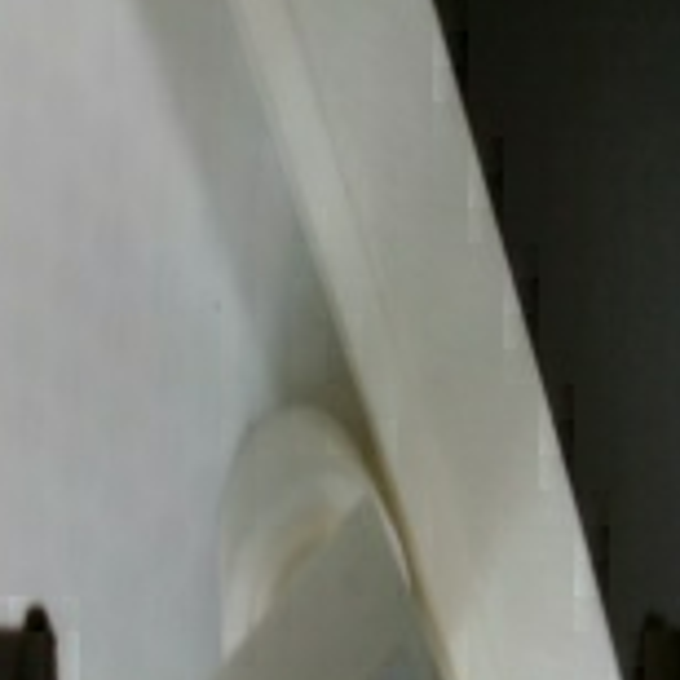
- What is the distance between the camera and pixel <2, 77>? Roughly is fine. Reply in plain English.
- Pixel <2, 77> has a depth from the camera of 12 cm.
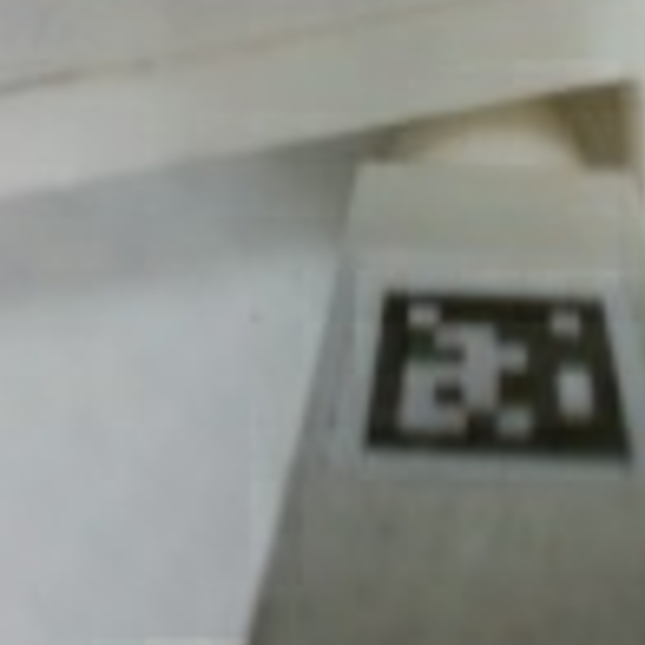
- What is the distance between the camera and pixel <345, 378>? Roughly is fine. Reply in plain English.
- Pixel <345, 378> has a depth from the camera of 8 cm.
